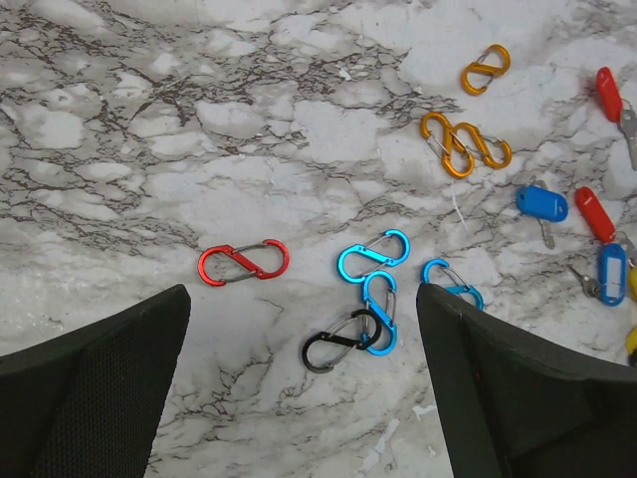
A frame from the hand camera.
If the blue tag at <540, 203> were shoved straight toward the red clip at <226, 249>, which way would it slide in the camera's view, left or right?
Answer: Left.
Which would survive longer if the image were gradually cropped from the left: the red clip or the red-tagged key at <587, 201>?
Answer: The red-tagged key.
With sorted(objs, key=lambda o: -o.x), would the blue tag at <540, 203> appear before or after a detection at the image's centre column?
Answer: Before.
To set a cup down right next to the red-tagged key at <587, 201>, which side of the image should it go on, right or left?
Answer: Right.
